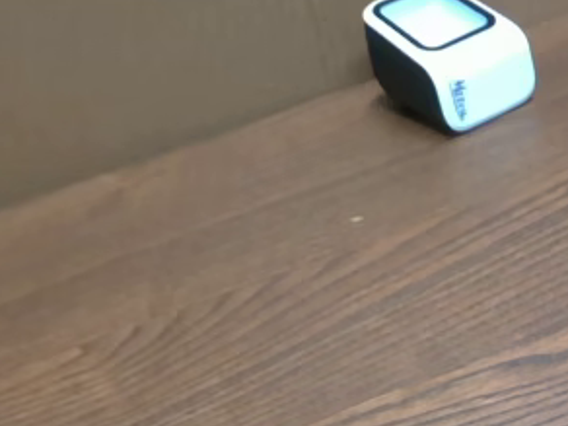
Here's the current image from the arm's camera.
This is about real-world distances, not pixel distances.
[request] Tell me how far it is between pixel (388, 283) and pixel (460, 176). Roughly is fine.
[reply] around 12 cm
[request] From where this photo was taken, how far away is pixel (561, 249)? Roughly is fine.
[reply] around 36 cm
[request] Pixel (4, 244): less than 90 cm from camera?
[reply] yep
[request] Is pixel (388, 283) less than 80 cm from the camera?
[reply] yep
[request] What is the distance between the camera and pixel (335, 55)? Roughly is fine.
[reply] around 62 cm
[request] Along the viewing direction, how far away is pixel (123, 286)? Roughly is fine.
[reply] around 44 cm
[request] Which object has the greater depth, pixel (460, 176) or pixel (446, 403)?
[reply] pixel (460, 176)
[request] Estimate the true distance between pixel (446, 403) and pixel (123, 286). Roughly is fine.
[reply] around 24 cm
